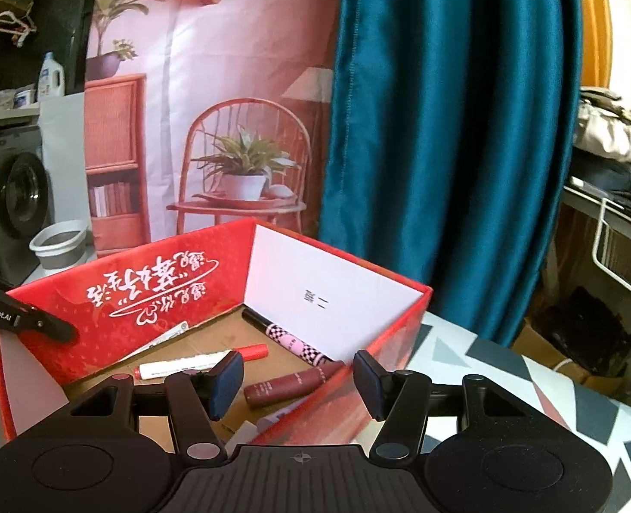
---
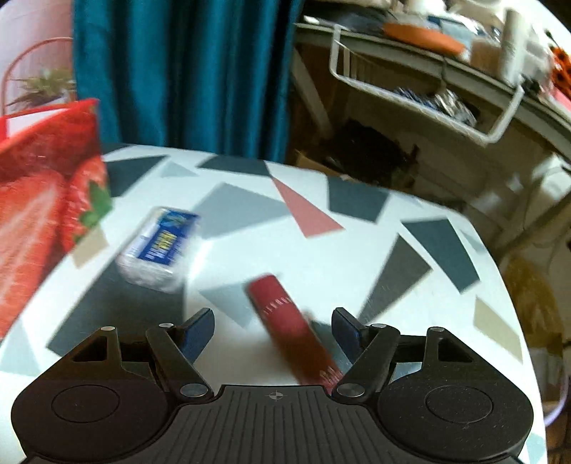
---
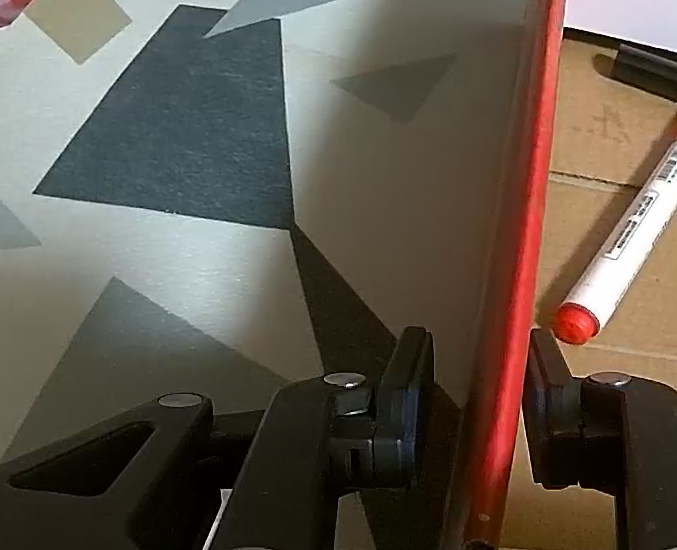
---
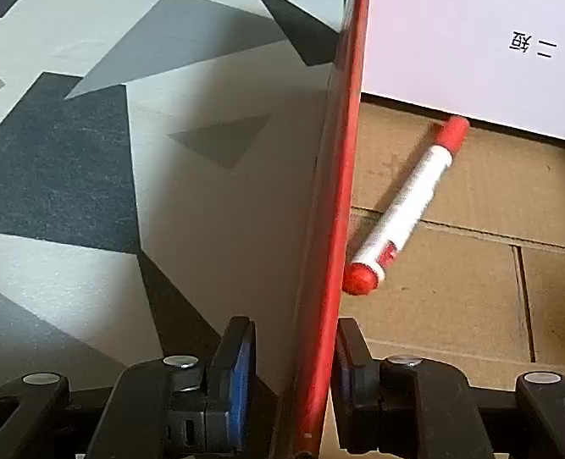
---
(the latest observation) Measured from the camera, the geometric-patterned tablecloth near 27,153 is 13.1 inches away.
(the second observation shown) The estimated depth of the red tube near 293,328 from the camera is 6.6 inches.
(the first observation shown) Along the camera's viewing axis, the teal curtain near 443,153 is 16.8 inches out.
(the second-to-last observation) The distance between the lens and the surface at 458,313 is 10.6 inches.
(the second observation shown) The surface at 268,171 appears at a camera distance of 15.1 inches.
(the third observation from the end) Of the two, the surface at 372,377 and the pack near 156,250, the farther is the pack near 156,250.
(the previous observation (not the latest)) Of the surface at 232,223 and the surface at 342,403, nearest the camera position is the surface at 342,403.
